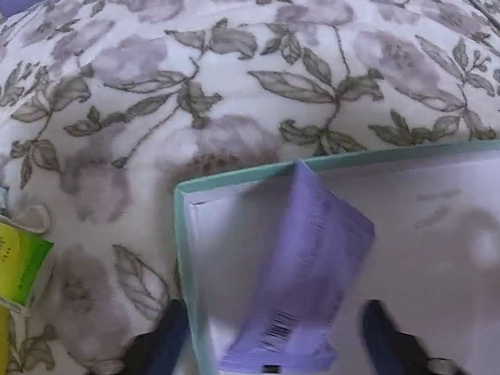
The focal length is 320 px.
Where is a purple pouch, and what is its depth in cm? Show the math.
Pixel: (324, 242)
Edges: (274, 372), (339, 199)
Size in the image = sqrt((339 - 274)**2 + (372 - 199)**2) = 185 px
Actual size ~ 8.9 cm
Distance from the camera = focal length * actual size / size in the image = 320 * 8.9 / 185 = 15.4 cm
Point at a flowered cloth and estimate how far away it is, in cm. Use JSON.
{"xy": [120, 89], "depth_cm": 19.9}
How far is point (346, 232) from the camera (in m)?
0.15
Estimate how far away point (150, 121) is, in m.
0.19
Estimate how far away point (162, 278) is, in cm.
17.0
